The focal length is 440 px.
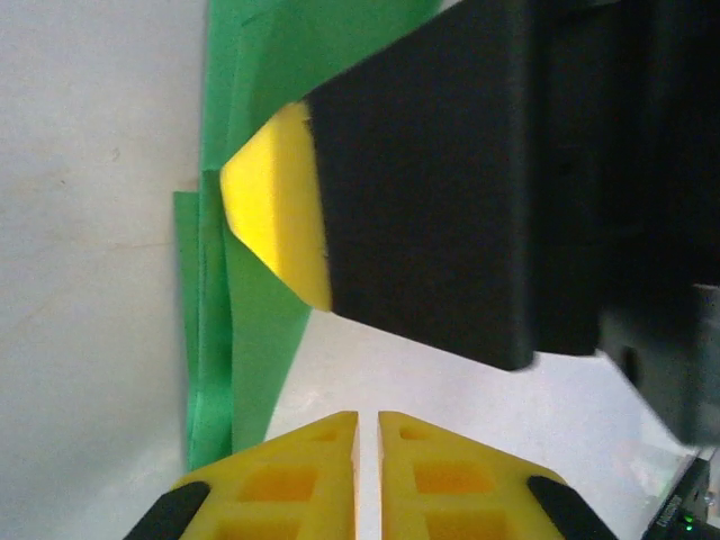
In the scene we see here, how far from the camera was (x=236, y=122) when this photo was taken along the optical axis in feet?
0.343

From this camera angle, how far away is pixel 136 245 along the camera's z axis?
9.4 cm

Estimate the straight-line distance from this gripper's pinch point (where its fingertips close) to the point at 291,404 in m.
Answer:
0.036

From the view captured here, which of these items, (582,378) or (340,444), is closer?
(340,444)

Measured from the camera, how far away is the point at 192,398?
0.104m

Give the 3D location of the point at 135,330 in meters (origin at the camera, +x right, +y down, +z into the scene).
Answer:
(-0.049, 0.013, 0.095)

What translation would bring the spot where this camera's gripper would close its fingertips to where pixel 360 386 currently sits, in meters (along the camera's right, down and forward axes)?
(-0.002, 0.002, 0.044)

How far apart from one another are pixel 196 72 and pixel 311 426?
3.16 inches

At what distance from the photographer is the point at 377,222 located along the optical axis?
6.8 centimetres

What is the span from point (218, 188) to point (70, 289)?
0.121ft

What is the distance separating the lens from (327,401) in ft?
0.427

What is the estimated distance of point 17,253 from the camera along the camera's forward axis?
0.081 meters

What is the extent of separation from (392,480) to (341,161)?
48 mm

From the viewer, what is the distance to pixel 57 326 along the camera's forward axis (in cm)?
8.6

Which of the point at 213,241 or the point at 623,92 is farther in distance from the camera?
the point at 213,241

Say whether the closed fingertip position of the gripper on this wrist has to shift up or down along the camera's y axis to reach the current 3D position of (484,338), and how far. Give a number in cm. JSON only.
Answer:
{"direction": "up", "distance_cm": 2.4}

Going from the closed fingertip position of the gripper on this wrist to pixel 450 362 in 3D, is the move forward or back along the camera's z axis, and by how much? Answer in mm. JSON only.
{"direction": "forward", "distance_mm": 72}

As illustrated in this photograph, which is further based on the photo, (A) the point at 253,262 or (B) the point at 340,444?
(A) the point at 253,262

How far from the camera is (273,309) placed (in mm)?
116

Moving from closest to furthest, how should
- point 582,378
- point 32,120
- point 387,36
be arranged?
point 32,120 → point 387,36 → point 582,378

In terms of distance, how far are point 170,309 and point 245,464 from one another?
0.148ft

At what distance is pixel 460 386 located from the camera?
6.75 inches

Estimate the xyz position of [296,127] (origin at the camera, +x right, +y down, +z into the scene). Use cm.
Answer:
(-1.0, -2.2, 6.8)

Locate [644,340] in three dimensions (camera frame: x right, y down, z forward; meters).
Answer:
(0.042, 0.011, 0.066)

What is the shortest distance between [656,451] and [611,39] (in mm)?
384

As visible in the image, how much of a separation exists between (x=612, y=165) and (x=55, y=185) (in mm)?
98

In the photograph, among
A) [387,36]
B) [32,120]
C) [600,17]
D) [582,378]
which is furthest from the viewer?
[582,378]
